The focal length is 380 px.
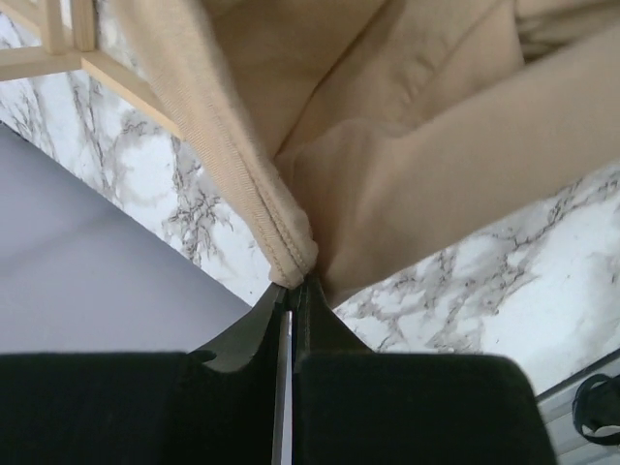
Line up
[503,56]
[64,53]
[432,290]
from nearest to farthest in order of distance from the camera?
[503,56], [432,290], [64,53]

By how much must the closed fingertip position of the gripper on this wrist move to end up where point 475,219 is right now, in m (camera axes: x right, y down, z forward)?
(0.075, -0.026, 0.009)

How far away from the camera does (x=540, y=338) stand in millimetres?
278

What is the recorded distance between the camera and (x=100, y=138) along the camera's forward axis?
419 mm

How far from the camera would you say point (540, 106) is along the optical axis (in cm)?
14.1

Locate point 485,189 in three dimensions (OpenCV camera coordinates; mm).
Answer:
(70, -19, 153)

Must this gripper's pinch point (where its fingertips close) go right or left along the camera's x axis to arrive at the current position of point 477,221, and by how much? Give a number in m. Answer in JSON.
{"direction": "right", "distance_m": 0.076}

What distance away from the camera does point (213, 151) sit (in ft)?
0.41

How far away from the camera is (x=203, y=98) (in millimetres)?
121

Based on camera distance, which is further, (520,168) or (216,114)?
(520,168)

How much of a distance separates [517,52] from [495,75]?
0.041 feet

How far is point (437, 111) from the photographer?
0.668 feet

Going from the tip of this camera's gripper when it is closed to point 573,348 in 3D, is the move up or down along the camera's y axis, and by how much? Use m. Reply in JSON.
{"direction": "down", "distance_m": 0.061}

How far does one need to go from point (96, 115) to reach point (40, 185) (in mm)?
178

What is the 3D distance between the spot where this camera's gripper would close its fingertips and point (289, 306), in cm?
3.9

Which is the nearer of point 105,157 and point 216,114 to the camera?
point 216,114

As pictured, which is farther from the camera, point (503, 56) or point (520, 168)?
point (503, 56)

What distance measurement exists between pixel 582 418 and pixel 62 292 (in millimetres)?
504

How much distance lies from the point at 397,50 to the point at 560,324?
21.5cm

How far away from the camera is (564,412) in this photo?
296 millimetres

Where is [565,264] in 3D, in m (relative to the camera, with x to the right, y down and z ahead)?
(0.163, 0.018, 0.244)

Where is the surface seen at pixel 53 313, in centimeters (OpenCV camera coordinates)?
(-27.4, 8.0, 39.6)

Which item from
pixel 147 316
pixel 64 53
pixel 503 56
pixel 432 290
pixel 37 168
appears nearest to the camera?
pixel 503 56

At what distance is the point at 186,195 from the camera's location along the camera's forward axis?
0.39 meters

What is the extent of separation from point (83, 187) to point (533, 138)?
0.55 metres

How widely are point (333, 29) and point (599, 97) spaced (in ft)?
0.43

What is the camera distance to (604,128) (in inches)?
5.44
